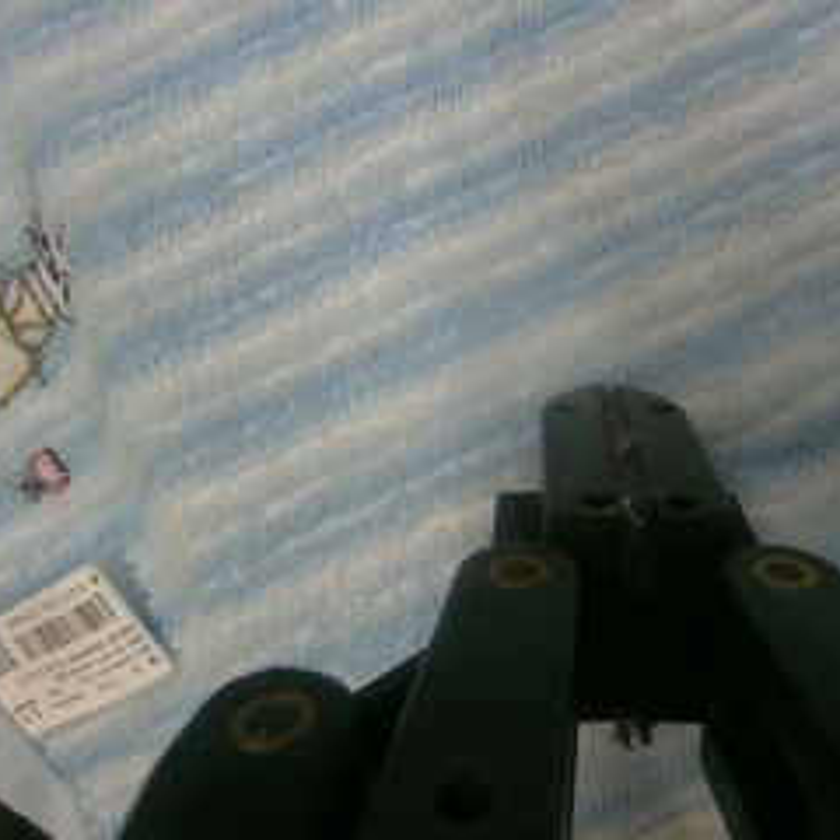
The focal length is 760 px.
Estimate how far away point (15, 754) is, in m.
0.148
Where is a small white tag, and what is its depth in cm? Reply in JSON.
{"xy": [64, 656], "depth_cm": 14.6}
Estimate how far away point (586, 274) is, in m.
0.134
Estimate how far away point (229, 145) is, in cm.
13.7
